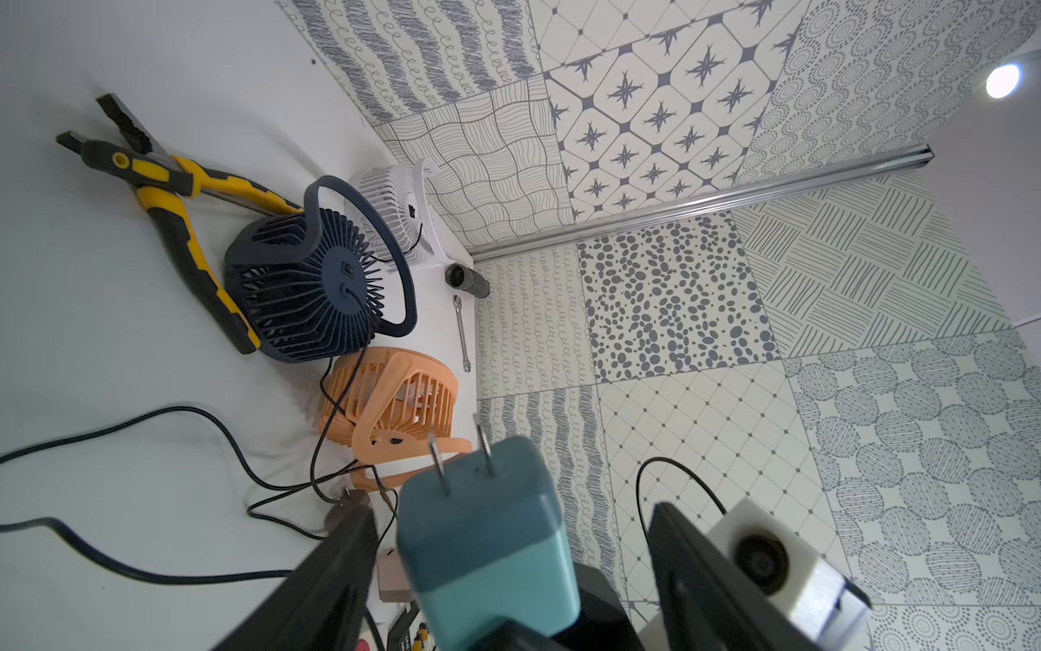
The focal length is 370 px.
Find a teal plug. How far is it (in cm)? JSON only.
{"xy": [482, 538], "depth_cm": 8.7}
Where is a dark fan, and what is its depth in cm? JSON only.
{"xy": [301, 281], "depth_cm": 29.3}
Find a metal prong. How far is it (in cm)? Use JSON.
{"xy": [439, 464], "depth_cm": 10.0}
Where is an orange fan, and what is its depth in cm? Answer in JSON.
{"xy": [399, 401], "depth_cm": 33.7}
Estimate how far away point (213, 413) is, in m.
0.271
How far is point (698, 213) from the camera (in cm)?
81.7
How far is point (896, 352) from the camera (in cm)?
62.4
